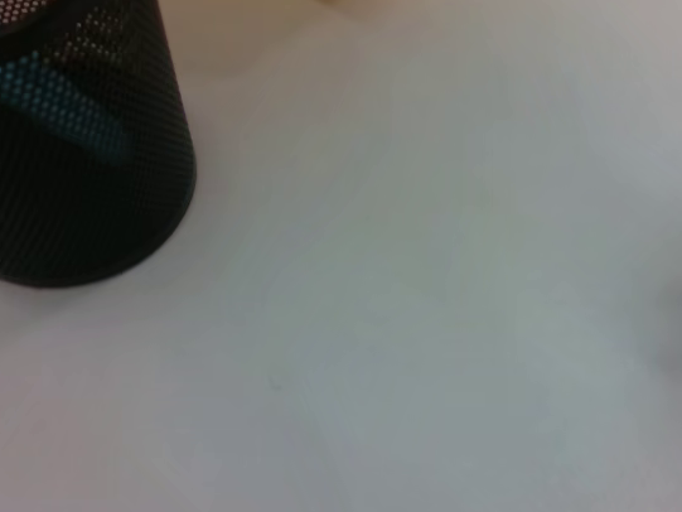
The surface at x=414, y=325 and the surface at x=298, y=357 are 4 cm apart.
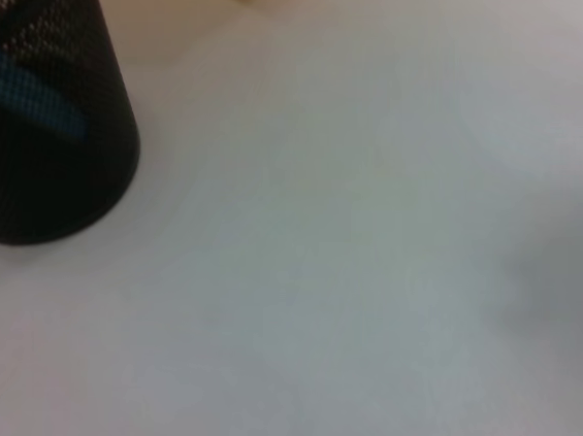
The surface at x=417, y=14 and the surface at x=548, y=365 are 16 cm apart.
